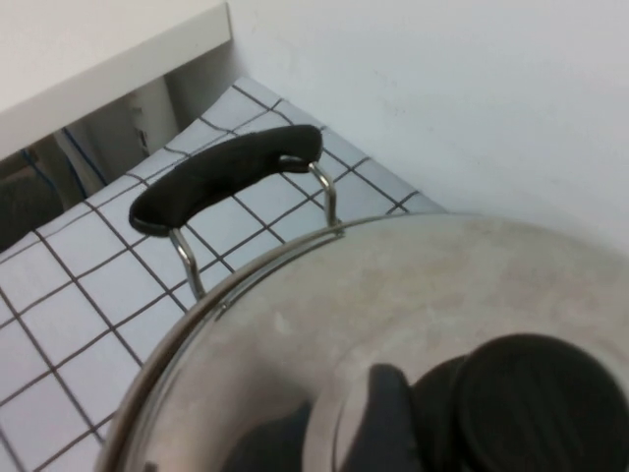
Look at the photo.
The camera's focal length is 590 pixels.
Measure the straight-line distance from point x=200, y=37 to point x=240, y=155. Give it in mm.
304 mm
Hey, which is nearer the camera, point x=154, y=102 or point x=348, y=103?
point x=348, y=103
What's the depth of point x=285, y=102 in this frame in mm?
503 mm
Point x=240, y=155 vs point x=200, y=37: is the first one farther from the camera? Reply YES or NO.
NO
